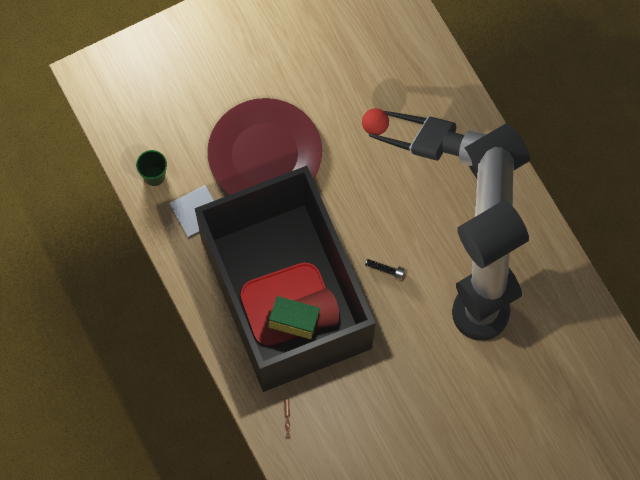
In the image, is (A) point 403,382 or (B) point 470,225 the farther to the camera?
(A) point 403,382

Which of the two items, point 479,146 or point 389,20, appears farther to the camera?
point 389,20

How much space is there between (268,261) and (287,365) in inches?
12.58

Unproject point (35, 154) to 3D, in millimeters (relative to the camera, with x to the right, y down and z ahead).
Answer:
(-765, -230, 4469)

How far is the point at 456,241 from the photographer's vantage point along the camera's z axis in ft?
12.346

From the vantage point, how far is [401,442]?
142.54 inches

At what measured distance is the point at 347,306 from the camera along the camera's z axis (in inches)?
146.14

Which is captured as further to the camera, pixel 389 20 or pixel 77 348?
pixel 77 348

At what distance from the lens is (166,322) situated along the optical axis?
170.34 inches

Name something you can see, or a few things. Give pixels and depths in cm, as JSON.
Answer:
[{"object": "sponge", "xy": [294, 317], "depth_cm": 354.2}, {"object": "plate", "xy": [262, 143], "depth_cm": 383.0}]

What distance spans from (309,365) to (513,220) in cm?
62.3

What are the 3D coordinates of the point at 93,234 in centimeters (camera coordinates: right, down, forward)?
(-60.0, -1.5, 440.0)

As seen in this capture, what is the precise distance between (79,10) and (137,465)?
1.284 metres

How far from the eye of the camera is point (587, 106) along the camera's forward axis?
451.8 cm

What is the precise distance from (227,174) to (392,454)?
0.742 m

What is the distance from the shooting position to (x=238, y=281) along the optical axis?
3729 millimetres

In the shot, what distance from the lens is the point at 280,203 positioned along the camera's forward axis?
12.162 ft

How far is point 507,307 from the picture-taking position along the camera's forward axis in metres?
3.679
